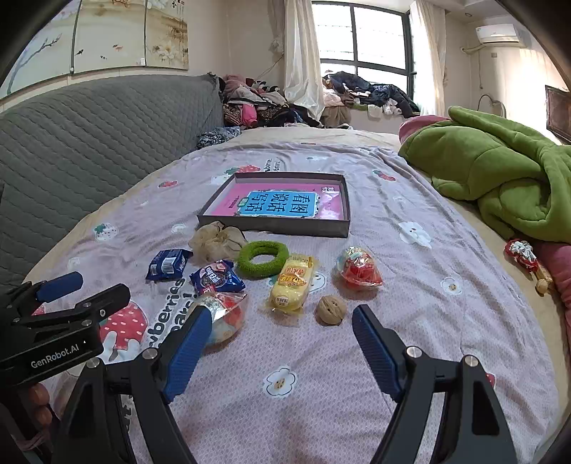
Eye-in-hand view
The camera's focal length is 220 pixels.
estimated depth of the point at (354, 101):
222.4 cm
farthest of the point at (413, 317) and the point at (248, 67):
the point at (248, 67)
point-to-point distance the point at (393, 236)–the point at (314, 346):
26.4 cm
closest to lens, the point at (393, 236) or the point at (314, 346):
the point at (314, 346)
the point at (310, 221) depth (from camera):
38.3 cm
the point at (291, 155) depth (from camera):
77.4 cm
range the point at (413, 317) to the point at (310, 221):
23.5 cm
